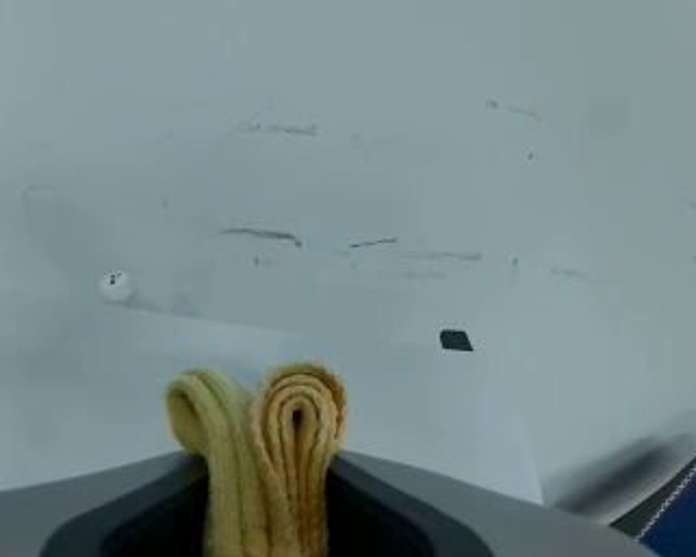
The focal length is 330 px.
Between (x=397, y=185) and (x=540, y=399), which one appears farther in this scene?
(x=540, y=399)

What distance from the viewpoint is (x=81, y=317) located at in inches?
6.99

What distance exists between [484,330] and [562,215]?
137mm

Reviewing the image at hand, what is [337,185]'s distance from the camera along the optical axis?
0.875 feet

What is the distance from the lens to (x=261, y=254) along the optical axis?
0.31 m

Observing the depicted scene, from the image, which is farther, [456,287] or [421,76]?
[456,287]

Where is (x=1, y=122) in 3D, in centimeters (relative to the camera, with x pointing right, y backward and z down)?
(-37.2, -22.0, -18.5)

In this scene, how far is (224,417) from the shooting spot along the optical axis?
8.2 cm

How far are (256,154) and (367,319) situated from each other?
0.20 meters

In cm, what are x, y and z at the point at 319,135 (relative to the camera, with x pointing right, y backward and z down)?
(-1.9, -24.4, -11.1)

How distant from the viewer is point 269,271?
31.7 centimetres

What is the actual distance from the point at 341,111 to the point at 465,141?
0.313ft

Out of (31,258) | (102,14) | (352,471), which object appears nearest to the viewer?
(352,471)

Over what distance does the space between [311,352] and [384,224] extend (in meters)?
0.15

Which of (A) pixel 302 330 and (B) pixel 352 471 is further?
(A) pixel 302 330

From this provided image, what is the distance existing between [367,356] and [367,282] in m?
0.14

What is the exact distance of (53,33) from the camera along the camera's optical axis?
180 millimetres

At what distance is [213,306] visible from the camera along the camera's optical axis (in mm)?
349

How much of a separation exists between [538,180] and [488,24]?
0.12 m

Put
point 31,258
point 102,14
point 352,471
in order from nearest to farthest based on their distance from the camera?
1. point 352,471
2. point 102,14
3. point 31,258

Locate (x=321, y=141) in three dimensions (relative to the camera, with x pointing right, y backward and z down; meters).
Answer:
(-0.018, -0.247, -0.107)

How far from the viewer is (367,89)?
0.22 meters

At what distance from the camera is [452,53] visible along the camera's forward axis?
20.7 centimetres
